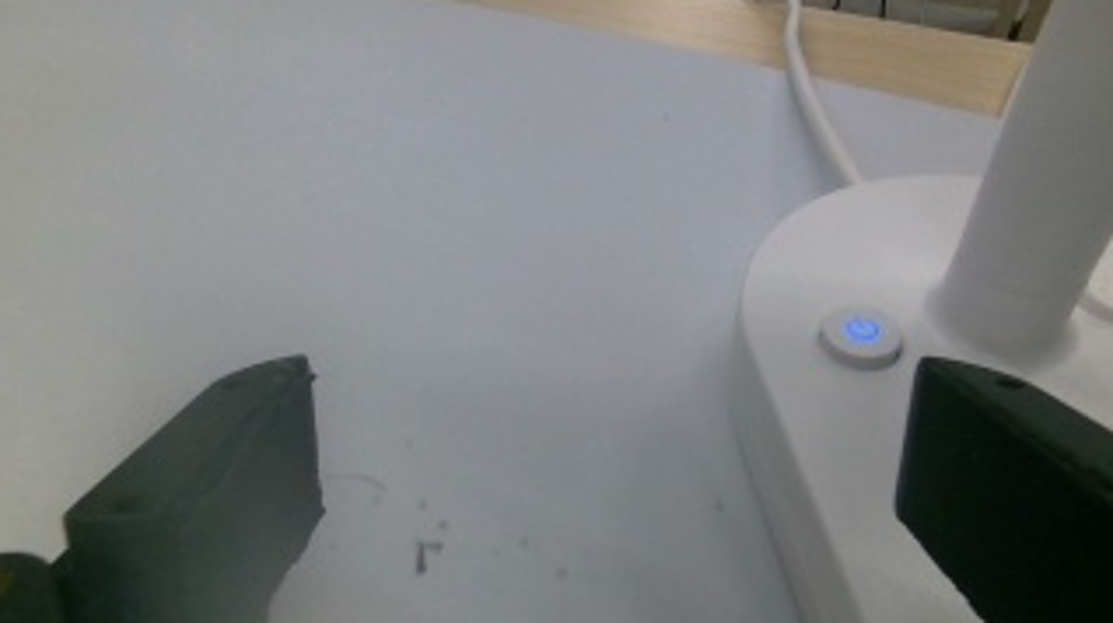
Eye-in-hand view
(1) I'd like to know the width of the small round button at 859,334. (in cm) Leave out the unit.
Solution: 1.5
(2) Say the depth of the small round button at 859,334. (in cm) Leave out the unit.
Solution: 14.8
